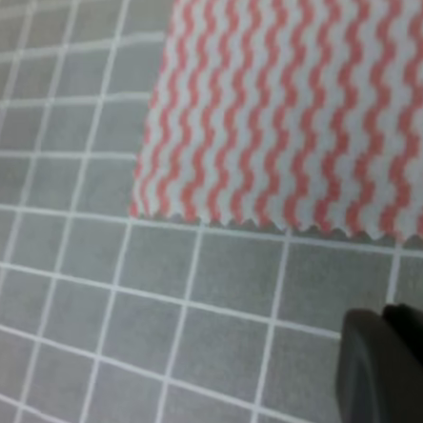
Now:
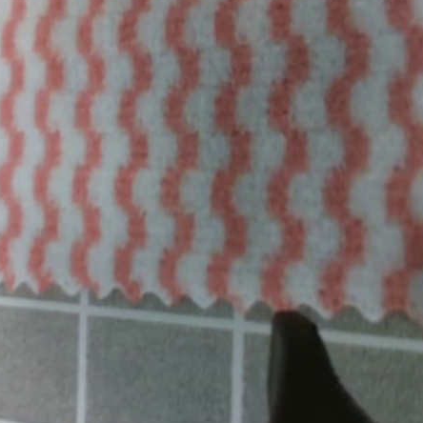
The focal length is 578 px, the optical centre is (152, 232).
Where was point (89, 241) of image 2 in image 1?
[298, 196]
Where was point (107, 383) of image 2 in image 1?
[297, 285]
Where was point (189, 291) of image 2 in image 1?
[365, 228]
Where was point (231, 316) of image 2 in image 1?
[393, 245]
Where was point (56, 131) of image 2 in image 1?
[286, 130]
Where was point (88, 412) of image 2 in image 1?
[281, 303]
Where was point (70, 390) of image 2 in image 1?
[270, 289]
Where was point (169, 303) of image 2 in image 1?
[350, 235]
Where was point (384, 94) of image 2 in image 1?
out of view
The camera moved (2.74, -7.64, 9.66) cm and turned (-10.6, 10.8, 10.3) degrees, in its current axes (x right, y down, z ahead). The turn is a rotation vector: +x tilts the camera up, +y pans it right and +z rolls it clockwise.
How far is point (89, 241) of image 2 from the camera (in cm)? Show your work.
Same point in image 1: (298, 196)
Lens distortion: small
Without the rotation = (298, 196) rotated by (10.6, -10.8, -10.3) degrees = (171, 73)
Shift in y = 73 - 241 = -168 px
Pixels from centre = 73 - 232 = -159 px
Depth = (focal length · move down - pixels from centre · move ahead) / shift = (578 · (-7.64) - (-159) · 9.66) / (-168) = (-4415.92 - (-1535.94)) / (-168) = -2879.98 / (-168) = 17.1 cm
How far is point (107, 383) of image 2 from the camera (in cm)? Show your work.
Same point in image 1: (297, 285)
Lens distortion: small
Without the rotation = (297, 285) rotated by (10.6, -10.8, -10.3) degrees = (183, 162)
Shift in y = 162 - 383 = -221 px
Pixels from centre = 162 - 232 = -70 px
Depth = (focal length · move down - pixels from centre · move ahead) / shift = (578 · (-7.64) - (-70) · 9.66) / (-221) = (-4415.92 - (-676.2)) / (-221) = -3739.72 / (-221) = 16.9 cm
